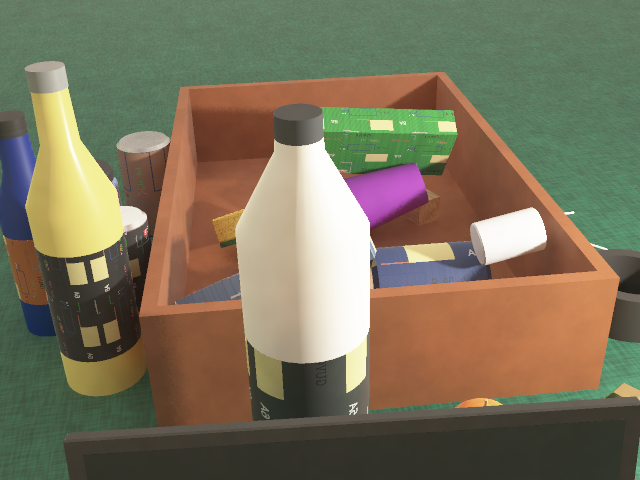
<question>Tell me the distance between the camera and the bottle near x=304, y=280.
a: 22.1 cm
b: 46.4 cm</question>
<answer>b</answer>
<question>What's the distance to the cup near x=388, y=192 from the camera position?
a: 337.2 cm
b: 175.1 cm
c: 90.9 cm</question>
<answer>c</answer>
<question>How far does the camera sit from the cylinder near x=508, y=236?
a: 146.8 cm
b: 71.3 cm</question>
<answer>b</answer>
